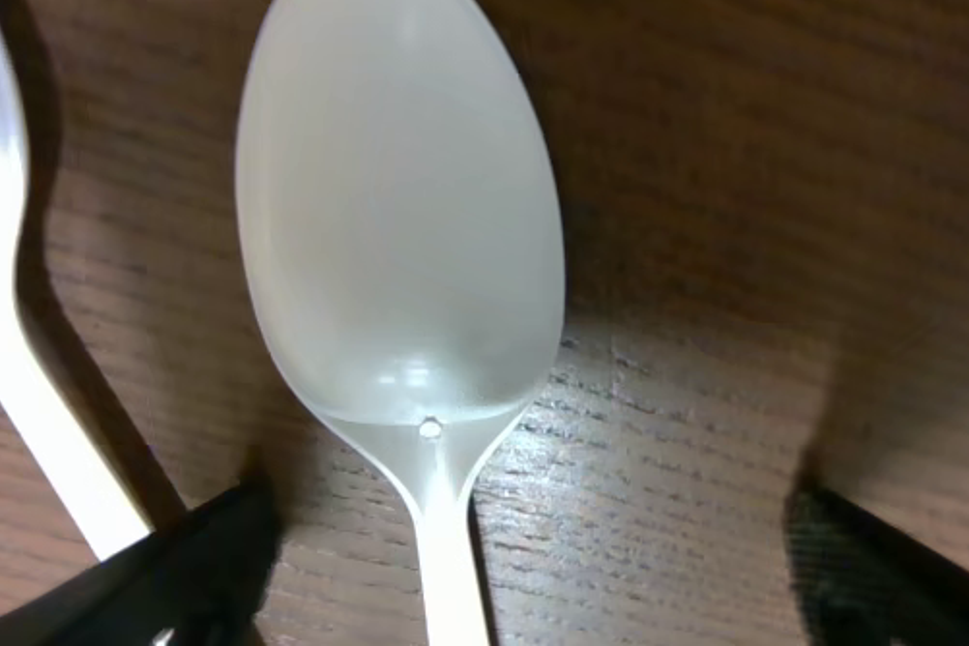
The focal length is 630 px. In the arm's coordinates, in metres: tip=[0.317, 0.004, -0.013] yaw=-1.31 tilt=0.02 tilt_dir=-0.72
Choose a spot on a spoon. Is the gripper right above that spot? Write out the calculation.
Spoon: at (395, 192)
Where the gripper would land: (516, 517)
Error right in the image: about -0.014 m
Error up in the image: about 0.051 m
Image right, in the arm's axes = (cos(yaw), sin(yaw)) = (cos(-1.31), sin(-1.31)) = (0.258, -0.966)
Image up, in the arm's axes = (-sin(yaw), cos(yaw)) = (0.966, 0.258)
Move = error right * image right + error up * image up = -0.014 * (0.258, -0.966) + 0.051 * (0.966, 0.258) = (0.046, 0.027) m
New position = tip + move = (0.317, 0.004) + (0.046, 0.027) = (0.363, 0.031) m
Distance to move = sqrt(0.046^2 + 0.027^2) = 0.053 m
Lined up (within 0.02 m)? 0.053 >= 0.02, so no
